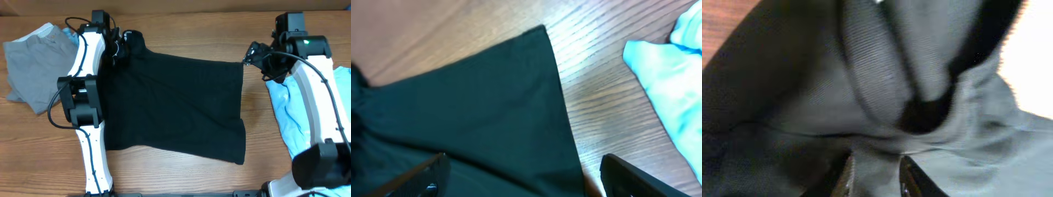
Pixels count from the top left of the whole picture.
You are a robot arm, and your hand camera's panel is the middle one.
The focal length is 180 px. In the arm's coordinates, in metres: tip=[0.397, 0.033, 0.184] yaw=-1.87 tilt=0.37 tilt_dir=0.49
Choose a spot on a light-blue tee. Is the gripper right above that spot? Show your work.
Light-blue tee: pixel (668, 71)
Going straight down, the gripper lands at: (558, 100)
Error right in the picture ≈ 0.130 m
Error up in the picture ≈ 0.047 m
Picture right, in the arm's axes = (cos(yaw), sin(yaw)) = (cos(-1.87), sin(-1.87)) = (-0.295, -0.956)
Picture up, in the arm's axes = (-sin(yaw), cos(yaw)) = (0.956, -0.295)
Move = error right * picture right + error up * picture up = 0.130 * (-0.295, -0.956) + 0.047 * (0.956, -0.295) = (0.007, -0.138) m
Target = tip + move = (0.397, 0.033) + (0.007, -0.138) = (0.404, -0.105) m
Distance to move = sqrt(0.007^2 + (-0.138)^2) = 0.138 m
Lined up (within 0.02 m)? 0.138 >= 0.02, so no
